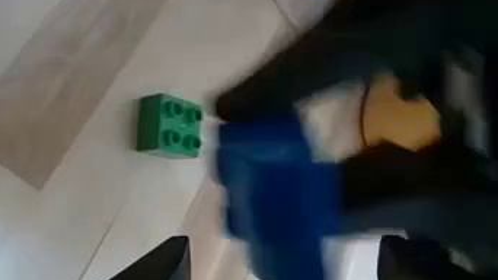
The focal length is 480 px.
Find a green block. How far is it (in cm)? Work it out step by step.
Location: (169, 115)
Edges: (139, 124), (200, 127)
Size in the image = sqrt((200 - 139)^2 + (127 - 124)^2) = 61 px
Real size ≈ 3.5 cm
Distance from the camera = focal length * real size / size in the image = 480 * 3.5 / 61 = 27.5 cm
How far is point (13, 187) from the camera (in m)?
0.215
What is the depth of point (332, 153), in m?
0.454
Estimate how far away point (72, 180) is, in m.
0.239
